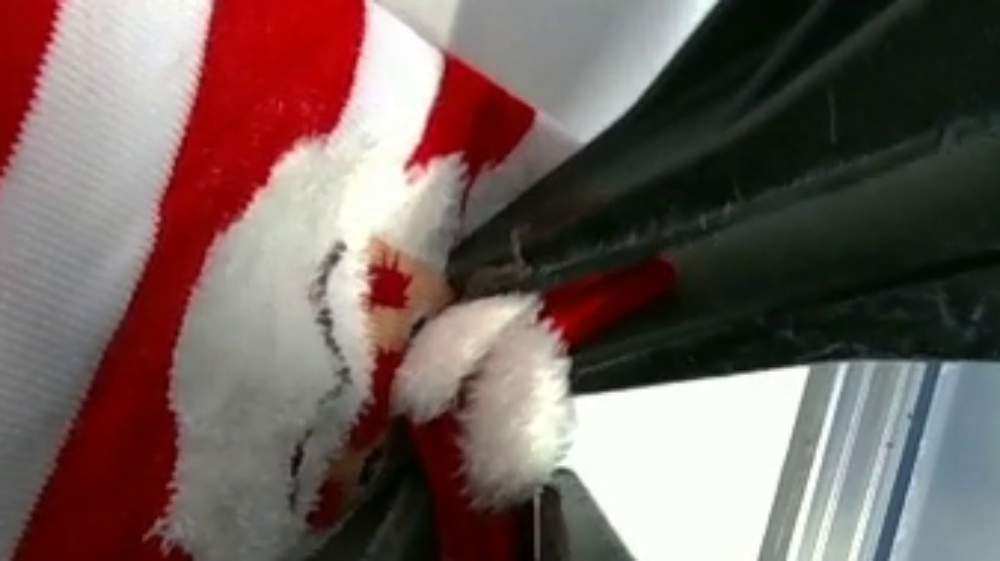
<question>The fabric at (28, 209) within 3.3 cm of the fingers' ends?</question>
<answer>No</answer>
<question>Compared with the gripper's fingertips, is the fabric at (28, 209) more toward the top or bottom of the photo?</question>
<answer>Top</answer>
